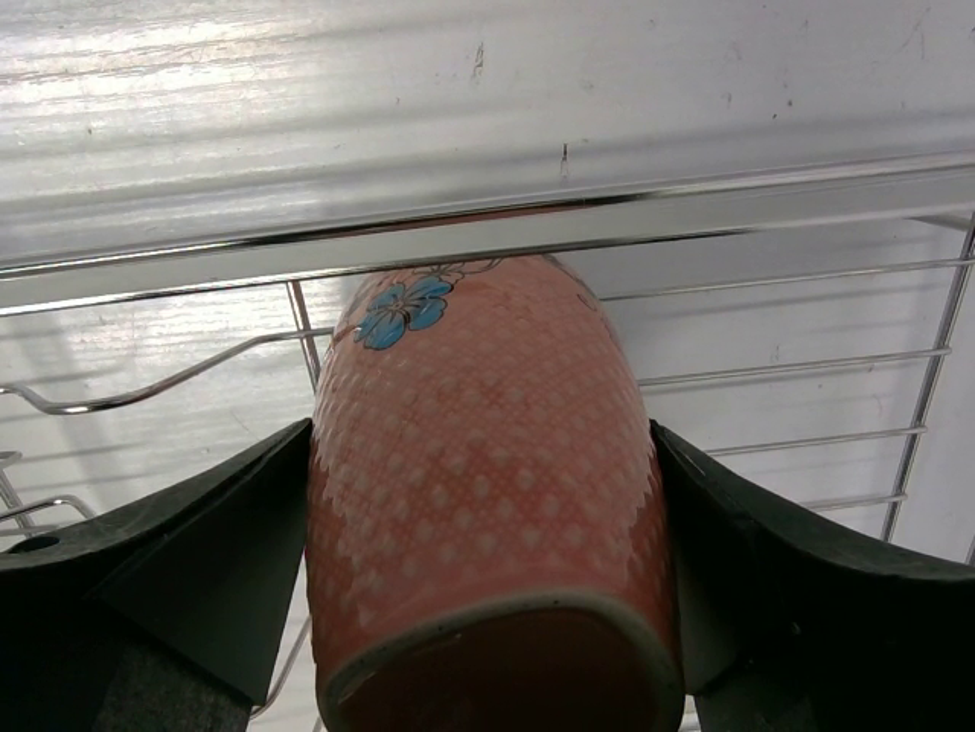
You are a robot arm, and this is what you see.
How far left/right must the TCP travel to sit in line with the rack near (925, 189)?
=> Right: 0.140 meters.
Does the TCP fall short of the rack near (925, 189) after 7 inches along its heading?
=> No.
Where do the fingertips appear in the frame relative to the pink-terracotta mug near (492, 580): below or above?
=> Above.
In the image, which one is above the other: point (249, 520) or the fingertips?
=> The fingertips.
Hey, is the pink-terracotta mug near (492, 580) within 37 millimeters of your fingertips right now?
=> No.
